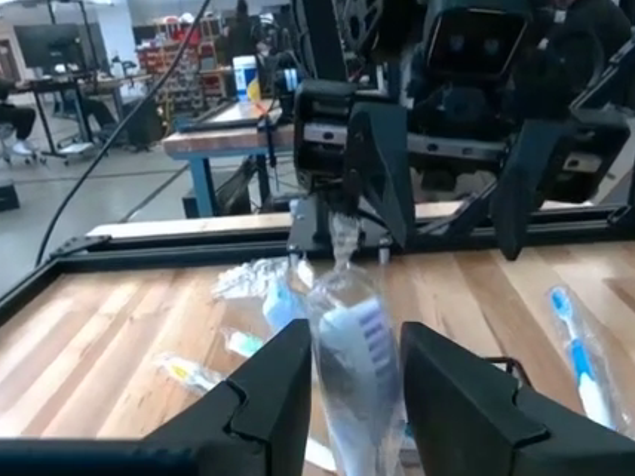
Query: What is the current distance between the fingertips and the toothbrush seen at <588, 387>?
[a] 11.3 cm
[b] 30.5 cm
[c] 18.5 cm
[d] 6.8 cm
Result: [b]
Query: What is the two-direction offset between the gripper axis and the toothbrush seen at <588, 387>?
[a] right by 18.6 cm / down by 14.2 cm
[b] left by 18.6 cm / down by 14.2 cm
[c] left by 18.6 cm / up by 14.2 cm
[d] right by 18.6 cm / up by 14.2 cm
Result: [a]
